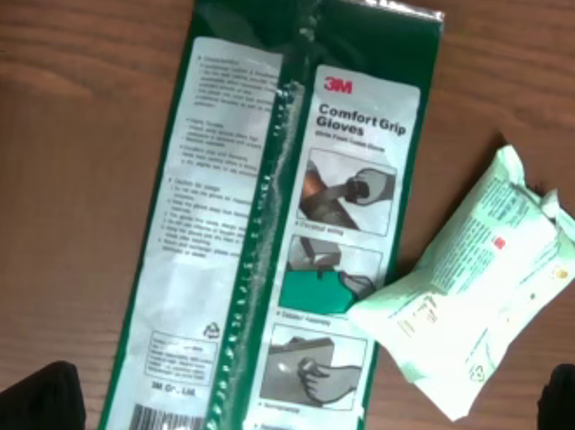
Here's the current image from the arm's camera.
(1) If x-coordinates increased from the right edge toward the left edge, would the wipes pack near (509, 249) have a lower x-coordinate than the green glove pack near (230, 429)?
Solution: yes
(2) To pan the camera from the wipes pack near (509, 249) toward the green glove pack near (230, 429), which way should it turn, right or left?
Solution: left
